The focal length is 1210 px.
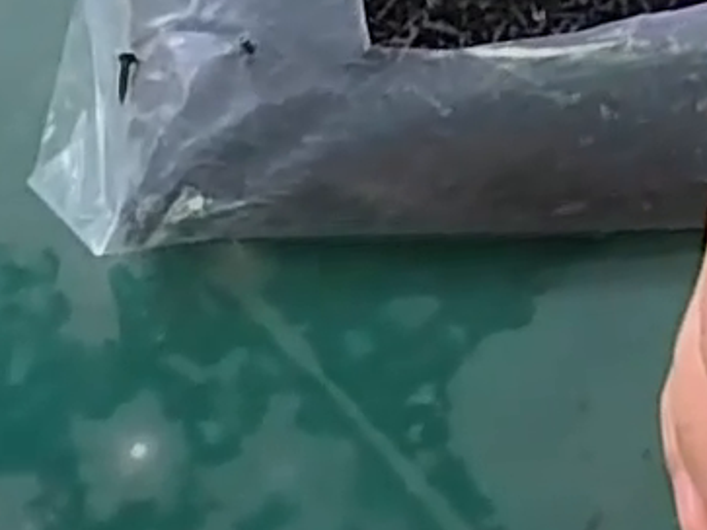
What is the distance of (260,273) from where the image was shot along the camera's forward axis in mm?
327

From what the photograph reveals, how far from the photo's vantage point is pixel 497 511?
307mm

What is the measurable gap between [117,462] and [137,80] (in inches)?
4.06

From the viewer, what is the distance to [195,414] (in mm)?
310

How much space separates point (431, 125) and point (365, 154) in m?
0.019

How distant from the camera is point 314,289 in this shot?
32.8 cm

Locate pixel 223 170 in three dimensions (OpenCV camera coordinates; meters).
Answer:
(-0.034, -0.025, 0.314)

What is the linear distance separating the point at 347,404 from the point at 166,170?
0.249ft

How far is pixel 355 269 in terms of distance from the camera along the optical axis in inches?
13.08

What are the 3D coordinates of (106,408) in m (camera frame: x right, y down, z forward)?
(-0.063, 0.036, 0.308)

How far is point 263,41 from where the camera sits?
32.4 cm

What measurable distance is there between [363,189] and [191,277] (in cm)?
5.1

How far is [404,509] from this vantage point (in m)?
0.305

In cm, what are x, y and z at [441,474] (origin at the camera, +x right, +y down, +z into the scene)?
(2.1, 5.1, 30.9)

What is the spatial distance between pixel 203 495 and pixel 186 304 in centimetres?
5.0

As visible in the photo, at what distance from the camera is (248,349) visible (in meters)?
0.318

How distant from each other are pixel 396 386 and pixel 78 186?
3.84 inches

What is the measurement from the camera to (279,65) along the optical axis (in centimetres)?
32.1
